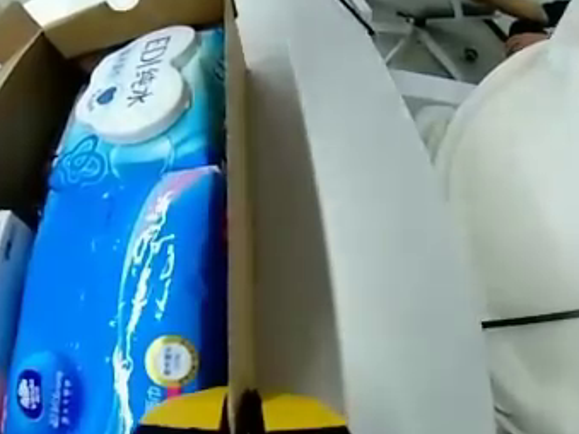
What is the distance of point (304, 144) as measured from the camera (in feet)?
0.791

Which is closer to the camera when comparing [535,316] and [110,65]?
[535,316]

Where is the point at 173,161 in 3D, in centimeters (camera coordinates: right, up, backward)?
(-5.6, 2.7, -16.7)

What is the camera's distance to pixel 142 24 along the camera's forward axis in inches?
8.98

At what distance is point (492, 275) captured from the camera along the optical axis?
19.9 centimetres

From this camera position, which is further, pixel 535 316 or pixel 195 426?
pixel 535 316

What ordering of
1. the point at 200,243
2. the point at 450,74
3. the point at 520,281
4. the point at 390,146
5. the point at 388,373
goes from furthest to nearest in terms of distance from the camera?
the point at 450,74 > the point at 390,146 > the point at 520,281 > the point at 388,373 > the point at 200,243

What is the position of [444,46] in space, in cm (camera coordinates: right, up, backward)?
(71.6, 75.1, -137.8)

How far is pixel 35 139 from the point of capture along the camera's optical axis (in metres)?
0.202

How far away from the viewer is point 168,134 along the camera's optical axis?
0.565ft

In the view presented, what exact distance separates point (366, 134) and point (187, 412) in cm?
21.1

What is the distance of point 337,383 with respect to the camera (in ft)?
0.532

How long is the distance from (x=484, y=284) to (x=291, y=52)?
0.796 ft

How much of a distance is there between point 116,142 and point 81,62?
0.446 ft

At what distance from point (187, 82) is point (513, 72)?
0.252 meters

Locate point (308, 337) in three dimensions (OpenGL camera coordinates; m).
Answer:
(0.011, -0.060, -0.175)

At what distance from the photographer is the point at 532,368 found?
170mm

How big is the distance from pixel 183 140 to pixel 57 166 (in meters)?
0.080

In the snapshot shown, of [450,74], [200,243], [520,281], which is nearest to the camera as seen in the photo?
[200,243]

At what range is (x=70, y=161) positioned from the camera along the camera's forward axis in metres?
0.173

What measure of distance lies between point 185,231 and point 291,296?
0.072 metres

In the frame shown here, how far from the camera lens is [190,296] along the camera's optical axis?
0.129 meters

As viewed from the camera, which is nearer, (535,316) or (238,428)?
(238,428)
